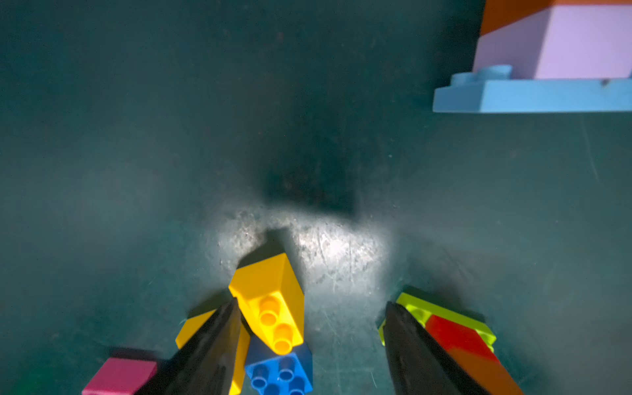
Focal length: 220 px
Quick one: fingertip distance to the yellow brick near (269, 301)? I need it in centimetres. Number only. -> 2.1
Does the blue brick near (279, 372) lie closer than 3.1 centimetres to the tips of the claw? Yes or no? -> No
